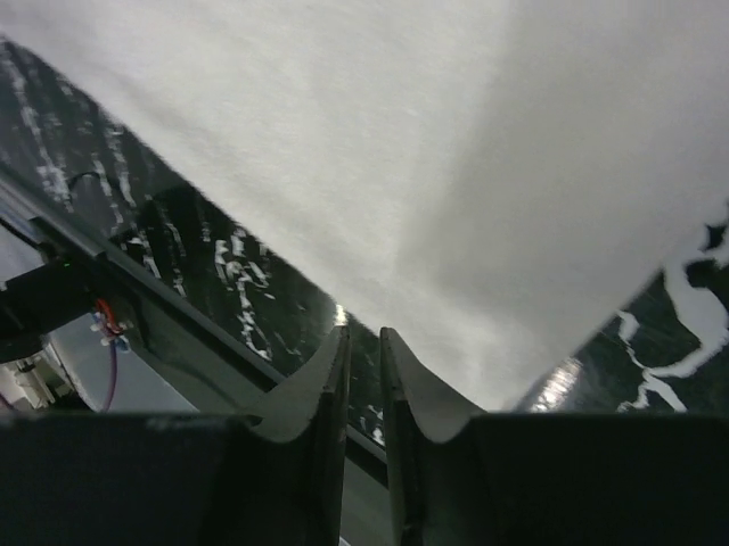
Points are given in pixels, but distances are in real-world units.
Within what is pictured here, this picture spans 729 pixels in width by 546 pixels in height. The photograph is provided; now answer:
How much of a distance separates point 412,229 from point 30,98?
0.36 m

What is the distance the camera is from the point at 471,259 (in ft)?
0.56

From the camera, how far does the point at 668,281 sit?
0.13 metres

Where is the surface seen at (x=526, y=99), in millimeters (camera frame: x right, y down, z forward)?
(46, -53, 130)

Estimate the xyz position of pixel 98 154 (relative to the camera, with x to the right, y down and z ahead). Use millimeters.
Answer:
(-199, -91, 325)

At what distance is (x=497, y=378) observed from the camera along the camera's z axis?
7.45 inches

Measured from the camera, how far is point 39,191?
1.485 feet

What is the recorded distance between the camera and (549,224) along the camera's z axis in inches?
5.67

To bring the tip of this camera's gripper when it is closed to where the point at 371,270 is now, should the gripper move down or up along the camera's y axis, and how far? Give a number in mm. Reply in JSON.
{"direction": "up", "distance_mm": 23}

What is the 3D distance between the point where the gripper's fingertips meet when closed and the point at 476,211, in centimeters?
5.9

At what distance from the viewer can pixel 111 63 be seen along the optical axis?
0.26 meters

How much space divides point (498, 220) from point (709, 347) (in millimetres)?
73

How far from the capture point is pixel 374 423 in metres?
0.27

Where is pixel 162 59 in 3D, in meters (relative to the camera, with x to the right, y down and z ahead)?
(-0.106, -0.112, 0.226)

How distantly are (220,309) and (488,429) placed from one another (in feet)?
1.02

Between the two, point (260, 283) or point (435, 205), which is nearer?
point (435, 205)

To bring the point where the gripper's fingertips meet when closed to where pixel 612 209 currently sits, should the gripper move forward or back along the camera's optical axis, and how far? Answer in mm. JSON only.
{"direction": "back", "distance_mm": 19}

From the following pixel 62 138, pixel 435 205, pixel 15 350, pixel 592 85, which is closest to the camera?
pixel 592 85

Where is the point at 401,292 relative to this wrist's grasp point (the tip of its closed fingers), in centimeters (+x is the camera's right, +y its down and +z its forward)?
(1.6, -1.3, 5.1)

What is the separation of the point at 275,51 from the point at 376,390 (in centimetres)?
17.5

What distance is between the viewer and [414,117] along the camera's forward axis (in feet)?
0.51

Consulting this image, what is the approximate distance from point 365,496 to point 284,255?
0.617ft

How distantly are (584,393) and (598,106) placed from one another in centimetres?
10.3

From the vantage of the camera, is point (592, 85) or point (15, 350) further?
point (15, 350)

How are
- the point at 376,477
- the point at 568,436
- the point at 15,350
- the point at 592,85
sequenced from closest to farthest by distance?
the point at 568,436
the point at 592,85
the point at 376,477
the point at 15,350

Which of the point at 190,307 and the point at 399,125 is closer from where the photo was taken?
the point at 399,125

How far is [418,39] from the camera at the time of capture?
141 mm
